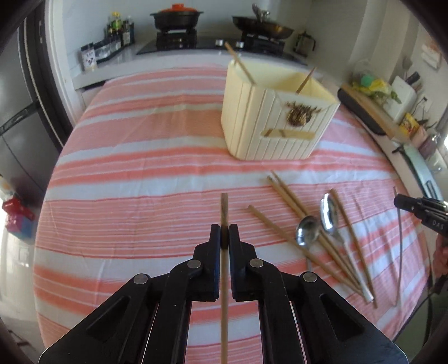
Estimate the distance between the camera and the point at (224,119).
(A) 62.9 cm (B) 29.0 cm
B

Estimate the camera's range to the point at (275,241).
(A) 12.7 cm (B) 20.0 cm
B

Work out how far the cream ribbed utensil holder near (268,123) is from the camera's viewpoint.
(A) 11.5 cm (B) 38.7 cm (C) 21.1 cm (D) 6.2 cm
C

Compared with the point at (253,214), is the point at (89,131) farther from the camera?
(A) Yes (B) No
A

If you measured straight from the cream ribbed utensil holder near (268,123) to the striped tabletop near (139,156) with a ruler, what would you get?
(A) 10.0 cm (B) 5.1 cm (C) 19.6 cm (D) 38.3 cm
C

